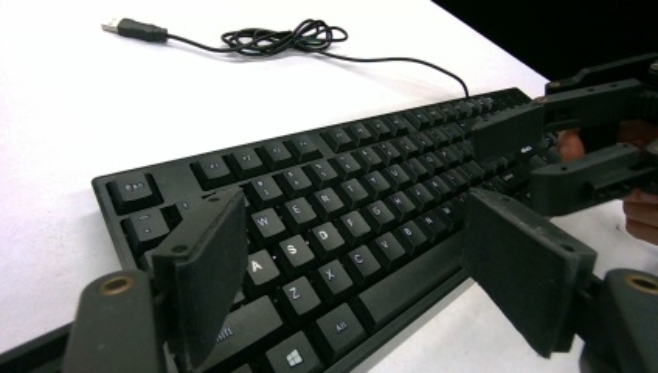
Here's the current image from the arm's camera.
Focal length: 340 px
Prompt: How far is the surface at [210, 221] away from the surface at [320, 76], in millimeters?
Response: approximately 251 millimeters

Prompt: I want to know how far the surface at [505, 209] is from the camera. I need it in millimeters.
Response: approximately 83 millimeters

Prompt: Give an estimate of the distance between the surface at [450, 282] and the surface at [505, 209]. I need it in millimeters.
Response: approximately 105 millimeters

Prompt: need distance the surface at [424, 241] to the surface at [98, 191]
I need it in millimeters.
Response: approximately 159 millimeters

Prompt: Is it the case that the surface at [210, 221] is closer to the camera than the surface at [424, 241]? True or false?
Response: true

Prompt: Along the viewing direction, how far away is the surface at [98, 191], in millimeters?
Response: approximately 145 millimeters

